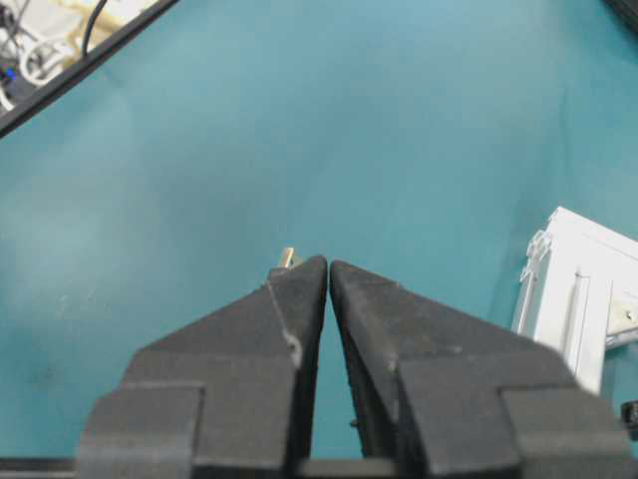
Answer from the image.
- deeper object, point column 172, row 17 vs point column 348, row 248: point column 172, row 17
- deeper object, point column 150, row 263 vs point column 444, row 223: point column 444, row 223
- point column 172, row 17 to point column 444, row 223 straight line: 7 inches
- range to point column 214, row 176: 12 inches
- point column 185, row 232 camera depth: 11 inches
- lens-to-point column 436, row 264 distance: 12 inches
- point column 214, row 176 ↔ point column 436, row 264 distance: 4 inches
